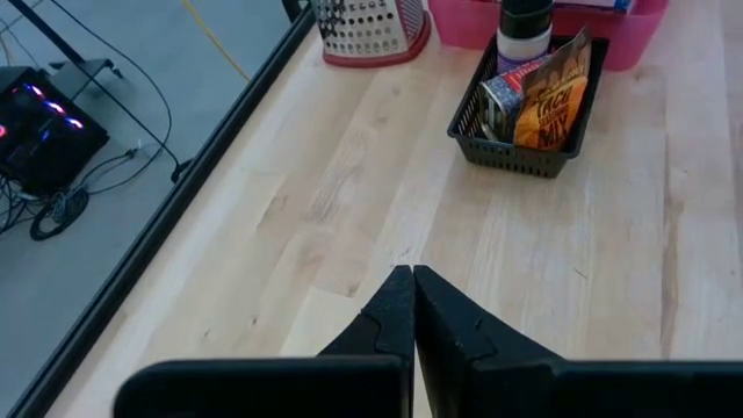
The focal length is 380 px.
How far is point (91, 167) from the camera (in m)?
2.04
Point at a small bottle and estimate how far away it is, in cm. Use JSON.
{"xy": [525, 28], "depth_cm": 32.7}
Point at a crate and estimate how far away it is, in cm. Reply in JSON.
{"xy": [489, 152], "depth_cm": 34.7}
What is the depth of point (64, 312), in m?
1.52
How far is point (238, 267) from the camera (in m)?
0.39
